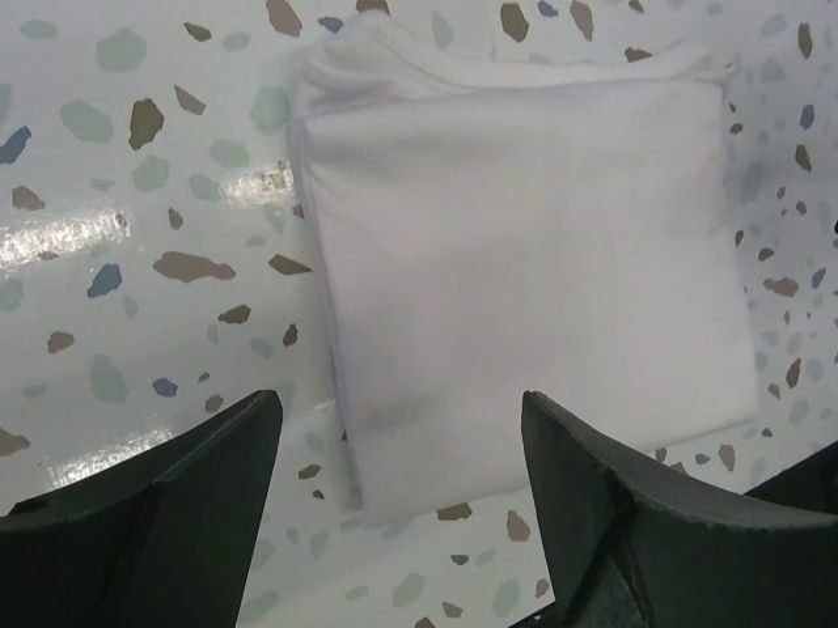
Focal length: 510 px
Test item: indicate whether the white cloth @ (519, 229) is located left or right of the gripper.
Right.
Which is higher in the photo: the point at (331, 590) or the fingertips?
The fingertips.
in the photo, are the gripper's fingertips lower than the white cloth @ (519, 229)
Yes.
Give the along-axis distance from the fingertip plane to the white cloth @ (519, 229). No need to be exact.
11 centimetres.
